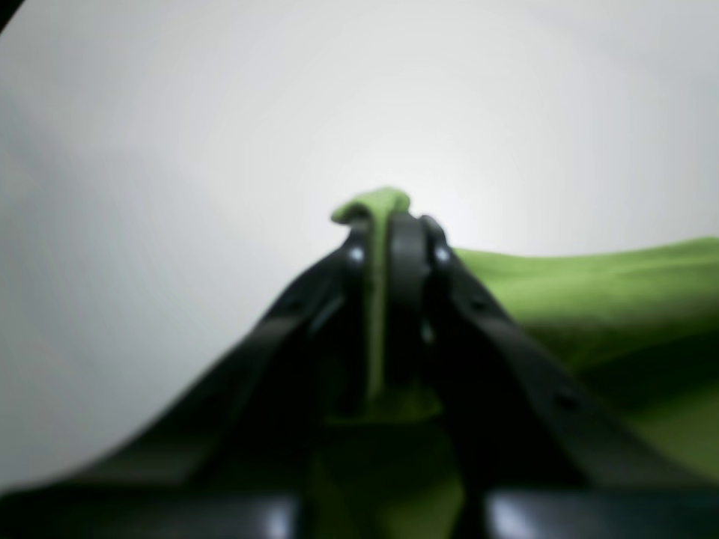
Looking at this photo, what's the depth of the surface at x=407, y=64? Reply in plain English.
0.26 m.
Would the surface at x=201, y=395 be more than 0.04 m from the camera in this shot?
Yes
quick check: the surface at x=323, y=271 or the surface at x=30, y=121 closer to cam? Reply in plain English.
The surface at x=323, y=271 is closer.
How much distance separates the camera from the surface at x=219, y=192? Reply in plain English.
About 0.23 m.
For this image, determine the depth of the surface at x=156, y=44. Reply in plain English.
About 0.28 m.
